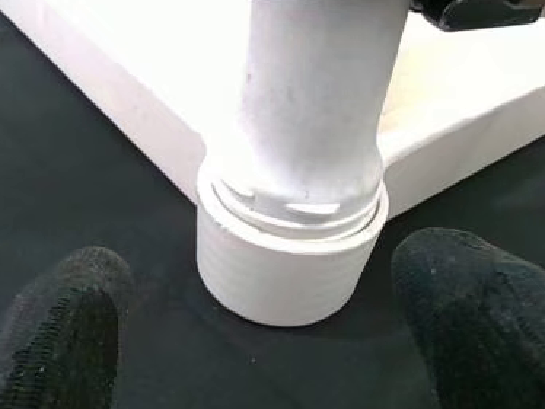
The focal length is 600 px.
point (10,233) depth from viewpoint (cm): 21
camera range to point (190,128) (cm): 20
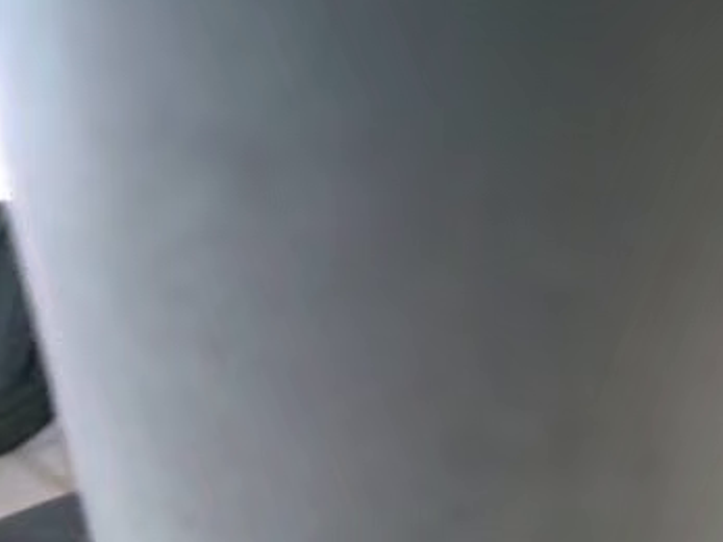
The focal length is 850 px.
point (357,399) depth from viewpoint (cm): 5
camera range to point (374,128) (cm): 4
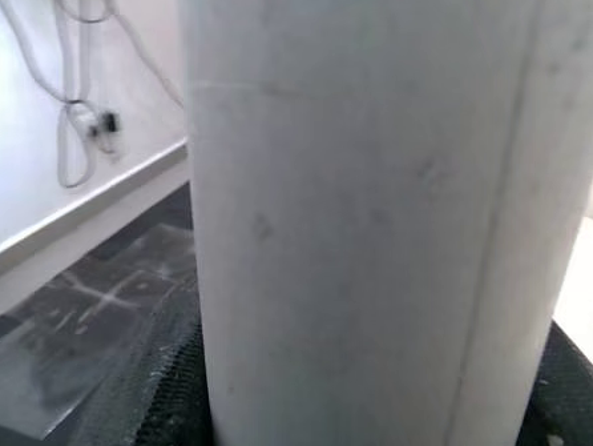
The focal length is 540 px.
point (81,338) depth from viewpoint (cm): 23
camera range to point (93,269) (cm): 27
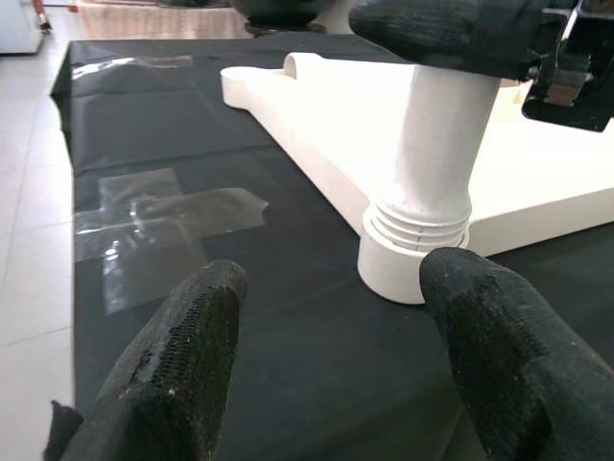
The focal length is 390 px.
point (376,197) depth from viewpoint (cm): 22
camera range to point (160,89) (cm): 51
